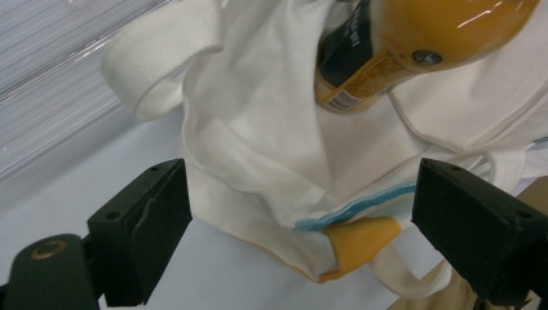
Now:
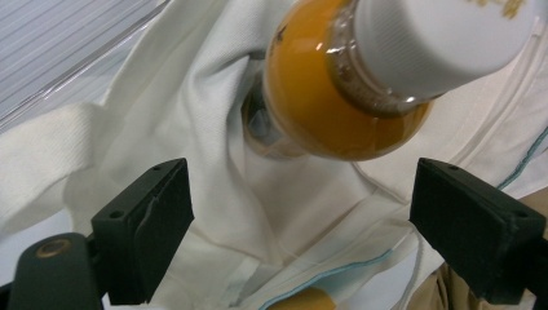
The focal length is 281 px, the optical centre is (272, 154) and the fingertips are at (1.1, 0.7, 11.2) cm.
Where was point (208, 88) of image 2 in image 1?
[303, 14]
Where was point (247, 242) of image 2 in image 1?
[315, 172]
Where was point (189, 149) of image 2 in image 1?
[274, 73]
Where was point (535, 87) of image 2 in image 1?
out of view
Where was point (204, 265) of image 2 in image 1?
[277, 185]
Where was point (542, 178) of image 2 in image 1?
out of view
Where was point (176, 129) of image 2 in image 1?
[263, 55]
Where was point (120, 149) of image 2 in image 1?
[205, 75]
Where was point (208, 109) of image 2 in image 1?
[303, 30]
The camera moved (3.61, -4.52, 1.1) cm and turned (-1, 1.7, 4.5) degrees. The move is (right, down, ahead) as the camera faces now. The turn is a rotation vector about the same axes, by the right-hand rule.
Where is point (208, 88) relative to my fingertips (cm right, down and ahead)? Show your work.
In image 1: (303, 14)
Lens distortion: small
Without the rotation = (303, 14) rotated by (1, -1.7, -4.5) degrees = (284, 6)
Shift in y = 6 − 88 = -82 px
Pixels from centre = 6 − 154 = -148 px
Depth = (focal length × move down − pixels from centre × move ahead) ÷ shift = (281 × (-4.52) − (-148) × 1.1) ÷ (-82) = (-1270.12 − (-162.8)) ÷ (-82) = -1107.32 ÷ (-82) = 13.5 cm
Right of the camera = (x − centre x) × depth ÷ focal length = (208 − 272) × 13.5 ÷ 281 = -3.1 cm
Down from the camera = (y − centre y) × depth ÷ focal length = (88 − 154) × 13.5 ÷ 281 = -3.2 cm
Offset = (right, down, depth) − fingertips = (-3.1, -3.2, 13.5) − (1.1, 0.7, 11.2) = (-4.2, -3.9, 2.3) cm
Would the fingertips close on that exact spot? no
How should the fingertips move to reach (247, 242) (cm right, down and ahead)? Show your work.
In image 1: (315, 172)
Lens distortion: small
Without the rotation = (315, 172) rotated by (1, -1.7, -4.5) degrees = (308, 164)
Shift in y = 164 − 242 = -78 px
Pixels from centre = 164 − 154 = 10 px
Depth = (focal length × move down − pixels from centre × move ahead) ÷ shift = (281 × (-4.52) − 10 × 1.1) ÷ (-78) = (-1270.12 − 11) ÷ (-78) = -1281.12 ÷ (-78) = 16.4 cm
Right of the camera = (x − centre x) × depth ÷ focal length = (247 − 272) × 16.4 ÷ 281 = -1.5 cm
Down from the camera = (y − centre y) × depth ÷ focal length = (242 − 154) × 16.4 ÷ 281 = 5.1 cm
Offset = (right, down, depth) − fingertips = (-1.5, 5.1, 16.4) − (1.1, 0.7, 11.2) = (-2.6, 4.4, 5.2) cm
Would the fingertips close on that exact spot? no
